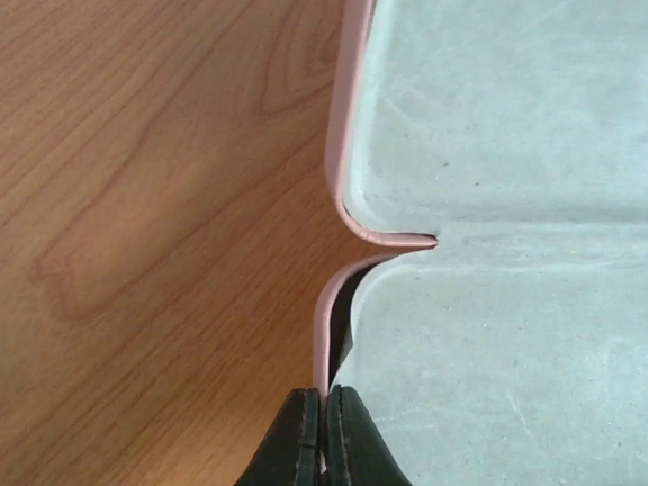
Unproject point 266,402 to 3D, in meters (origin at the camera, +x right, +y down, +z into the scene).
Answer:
(-0.018, 0.049, 0.134)

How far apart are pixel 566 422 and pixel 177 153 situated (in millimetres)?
154

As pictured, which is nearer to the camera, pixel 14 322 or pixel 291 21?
pixel 14 322

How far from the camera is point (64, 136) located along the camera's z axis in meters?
0.136

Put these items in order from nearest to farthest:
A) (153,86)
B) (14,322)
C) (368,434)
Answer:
(368,434)
(14,322)
(153,86)

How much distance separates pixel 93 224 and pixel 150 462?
0.072 metres

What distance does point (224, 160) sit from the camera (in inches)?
5.87

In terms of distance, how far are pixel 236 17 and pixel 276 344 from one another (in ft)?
0.393

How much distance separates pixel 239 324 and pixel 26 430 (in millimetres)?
63

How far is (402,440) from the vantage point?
134 millimetres

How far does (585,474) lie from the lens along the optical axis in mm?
138

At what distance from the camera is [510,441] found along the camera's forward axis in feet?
0.450

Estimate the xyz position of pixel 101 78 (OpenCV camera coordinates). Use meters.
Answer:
(-0.073, -0.054, 0.144)

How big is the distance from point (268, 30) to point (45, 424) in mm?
149

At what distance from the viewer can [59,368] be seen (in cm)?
12.1

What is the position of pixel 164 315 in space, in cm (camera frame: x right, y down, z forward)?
(-4.8, 2.2, 13.2)

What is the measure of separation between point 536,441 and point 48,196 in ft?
0.555

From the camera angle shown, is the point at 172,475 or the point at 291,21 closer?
the point at 172,475

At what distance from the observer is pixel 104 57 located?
146mm

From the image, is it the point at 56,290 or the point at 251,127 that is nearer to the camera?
the point at 56,290

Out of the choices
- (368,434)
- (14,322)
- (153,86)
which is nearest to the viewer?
(368,434)

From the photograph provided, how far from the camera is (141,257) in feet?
0.440

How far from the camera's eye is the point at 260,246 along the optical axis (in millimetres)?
145
